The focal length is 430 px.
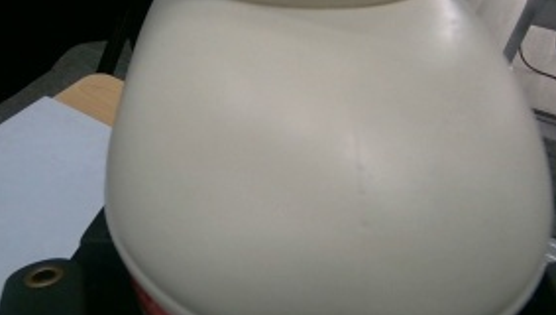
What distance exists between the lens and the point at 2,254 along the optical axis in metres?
0.32

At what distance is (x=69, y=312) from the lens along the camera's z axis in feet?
0.20

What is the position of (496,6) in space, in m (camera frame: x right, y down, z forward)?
(0.960, -0.665, 1.973)

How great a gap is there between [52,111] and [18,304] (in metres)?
0.43

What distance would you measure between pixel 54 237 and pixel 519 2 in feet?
7.31

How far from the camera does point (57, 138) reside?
1.335ft

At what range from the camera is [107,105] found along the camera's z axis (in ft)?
1.54

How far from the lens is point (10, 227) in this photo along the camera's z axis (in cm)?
33.3

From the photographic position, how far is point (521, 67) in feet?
5.43

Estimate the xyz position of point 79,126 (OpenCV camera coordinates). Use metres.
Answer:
(-0.202, -0.031, 0.420)

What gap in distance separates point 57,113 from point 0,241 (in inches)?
6.28

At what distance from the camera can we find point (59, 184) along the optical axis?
0.37 meters

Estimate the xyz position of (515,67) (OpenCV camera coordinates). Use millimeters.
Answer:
(877, -331, 1653)

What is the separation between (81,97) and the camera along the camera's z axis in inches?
18.82

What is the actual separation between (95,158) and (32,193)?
0.06m

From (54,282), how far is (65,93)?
476 millimetres

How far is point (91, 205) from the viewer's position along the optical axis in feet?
1.16
